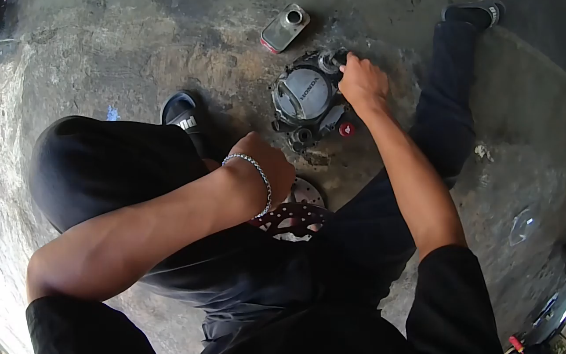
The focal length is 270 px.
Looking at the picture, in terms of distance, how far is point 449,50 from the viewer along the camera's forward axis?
1.716 ft

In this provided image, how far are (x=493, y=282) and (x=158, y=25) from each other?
174.3 cm

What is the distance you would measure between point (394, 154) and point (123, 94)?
0.640 m

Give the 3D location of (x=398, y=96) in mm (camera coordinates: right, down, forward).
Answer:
(322, -217, 676)

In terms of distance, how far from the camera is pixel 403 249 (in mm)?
465

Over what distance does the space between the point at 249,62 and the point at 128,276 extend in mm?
551

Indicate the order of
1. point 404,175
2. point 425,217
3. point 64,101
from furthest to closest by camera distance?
1. point 64,101
2. point 404,175
3. point 425,217

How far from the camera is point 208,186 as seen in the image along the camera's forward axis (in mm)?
235

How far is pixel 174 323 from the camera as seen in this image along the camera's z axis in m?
0.836

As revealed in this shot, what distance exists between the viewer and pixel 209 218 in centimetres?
23.2

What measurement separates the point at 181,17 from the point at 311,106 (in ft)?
1.296

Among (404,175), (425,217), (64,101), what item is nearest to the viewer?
(425,217)

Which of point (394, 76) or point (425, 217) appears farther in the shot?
point (394, 76)

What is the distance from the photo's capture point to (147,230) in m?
0.211

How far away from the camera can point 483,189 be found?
809 millimetres

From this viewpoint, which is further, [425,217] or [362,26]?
[362,26]

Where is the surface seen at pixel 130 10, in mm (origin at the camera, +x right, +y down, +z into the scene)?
(-398, -417, 518)

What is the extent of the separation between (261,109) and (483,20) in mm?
714

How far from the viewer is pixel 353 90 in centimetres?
44.1

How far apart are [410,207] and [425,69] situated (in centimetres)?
53.0

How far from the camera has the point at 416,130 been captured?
524 mm

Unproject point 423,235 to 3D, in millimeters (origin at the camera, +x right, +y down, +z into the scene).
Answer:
(185, 81, 319)

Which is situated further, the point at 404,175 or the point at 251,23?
the point at 251,23
